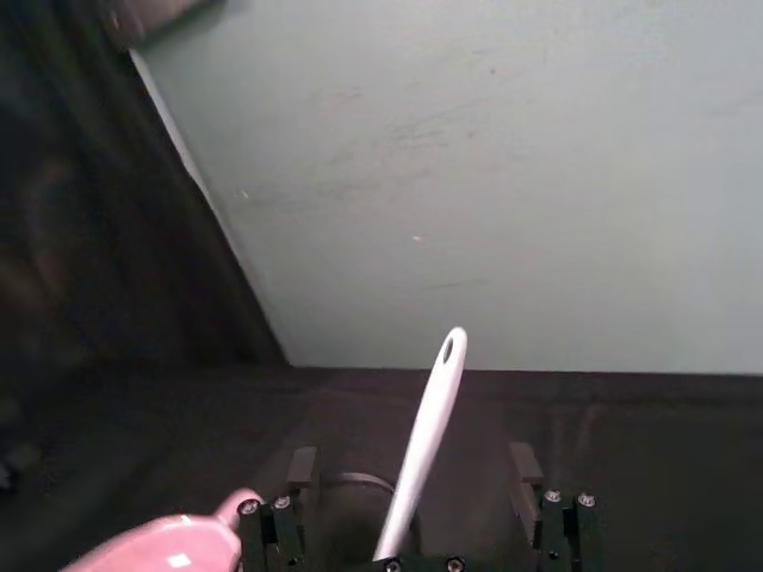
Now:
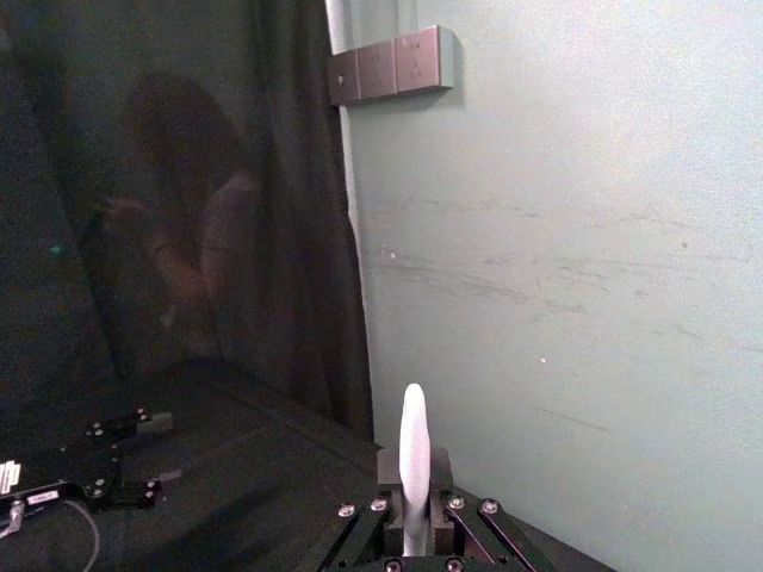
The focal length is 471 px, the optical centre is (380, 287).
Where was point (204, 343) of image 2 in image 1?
[79, 352]
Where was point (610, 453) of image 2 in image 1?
[502, 298]
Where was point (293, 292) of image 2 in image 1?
[159, 267]
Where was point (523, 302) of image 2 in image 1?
[379, 187]
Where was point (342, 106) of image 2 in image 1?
[133, 53]
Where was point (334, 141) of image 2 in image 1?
[138, 93]
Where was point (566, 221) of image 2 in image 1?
[386, 89]
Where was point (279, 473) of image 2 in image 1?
[179, 427]
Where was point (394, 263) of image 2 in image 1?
[249, 202]
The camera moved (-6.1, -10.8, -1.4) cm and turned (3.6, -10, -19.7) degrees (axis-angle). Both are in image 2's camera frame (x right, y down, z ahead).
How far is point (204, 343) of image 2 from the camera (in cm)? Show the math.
In image 1: (79, 352)
Lens distortion: small
With the camera's turn undone = (79, 352) rotated by (-3.6, 10, 19.7) degrees = (174, 291)
Disparity in y = 291 − 343 = -52 px
Pixels from centre = 291 − 287 = 4 px
Depth = (focal length × move down − pixels from centre × move ahead) / disparity = (471 × (-10.8) − 4 × (-1.4)) / (-52) = (-5086.8 − (-5.6)) / (-52) = -5081.2 / (-52) = 97.7 cm
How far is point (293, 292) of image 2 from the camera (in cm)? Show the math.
In image 1: (159, 267)
Lens distortion: small
With the camera's turn undone = (159, 267) rotated by (-3.6, 10, 19.7) degrees = (265, 241)
Disparity in y = 241 − 292 = -51 px
Pixels from centre = 241 − 287 = -46 px
Depth = (focal length × move down − pixels from centre × move ahead) / disparity = (471 × (-10.8) − (-46) × (-1.4)) / (-51) = (-5086.8 − 64.4) / (-51) = -5151.2 / (-51) = 101.0 cm
